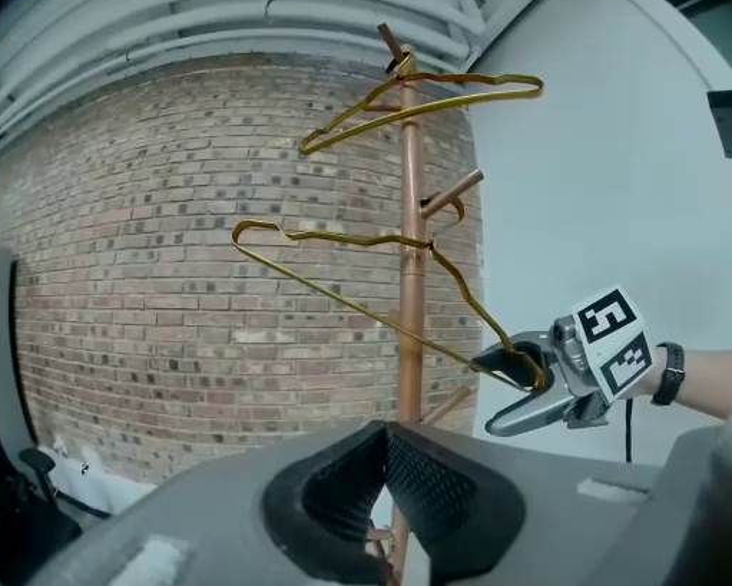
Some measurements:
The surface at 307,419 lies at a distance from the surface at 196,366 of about 44.0 centimetres.
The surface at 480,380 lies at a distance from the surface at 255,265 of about 104.8 centimetres.
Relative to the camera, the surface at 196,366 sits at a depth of 62.6 centimetres.
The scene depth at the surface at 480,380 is 87.1 centimetres.
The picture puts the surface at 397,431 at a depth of 8.8 centimetres.
